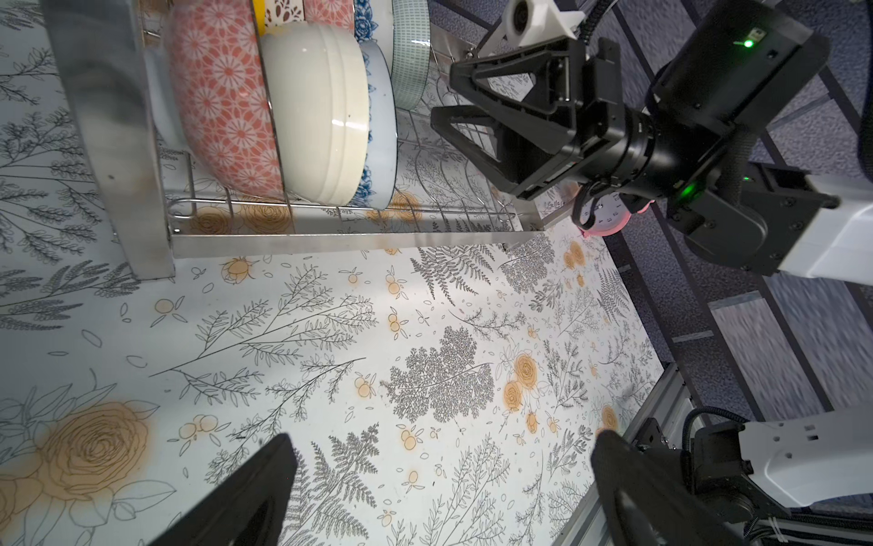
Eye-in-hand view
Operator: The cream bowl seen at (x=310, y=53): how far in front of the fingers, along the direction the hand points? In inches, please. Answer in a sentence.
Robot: Looking down the gripper's axis, the fingertips are behind the cream bowl seen at (x=310, y=53) by 5.7 in.
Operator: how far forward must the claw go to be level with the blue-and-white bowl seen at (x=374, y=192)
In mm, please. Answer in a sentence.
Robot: The forward offset of the blue-and-white bowl seen at (x=374, y=192) from the gripper's fingertips along the approach axis is 165 mm.
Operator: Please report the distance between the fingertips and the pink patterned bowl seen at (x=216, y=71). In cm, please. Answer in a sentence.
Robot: Distance from the claw tips to the pink patterned bowl seen at (x=216, y=71) is estimated at 18.5 cm.
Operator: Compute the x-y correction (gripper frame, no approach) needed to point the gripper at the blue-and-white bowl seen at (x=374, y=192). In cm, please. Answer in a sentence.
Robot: The in-plane displacement from the gripper axis to the blue-and-white bowl seen at (x=374, y=192) amounts to 4.9 cm left and 3.5 cm up.
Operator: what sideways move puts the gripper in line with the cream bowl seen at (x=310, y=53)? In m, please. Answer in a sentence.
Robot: The left-right offset of the cream bowl seen at (x=310, y=53) with respect to the end effector is 0.074 m left.
